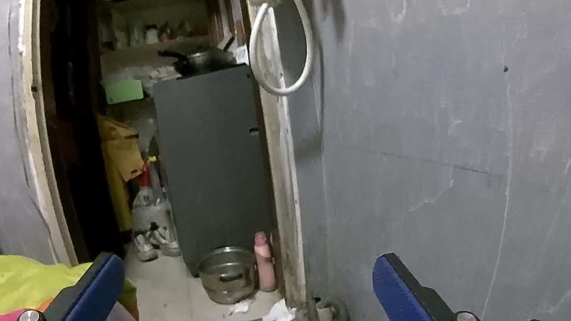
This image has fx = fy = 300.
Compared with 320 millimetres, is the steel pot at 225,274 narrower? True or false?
true
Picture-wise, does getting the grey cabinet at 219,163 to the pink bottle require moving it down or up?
down
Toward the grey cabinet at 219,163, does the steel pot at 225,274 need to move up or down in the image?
up
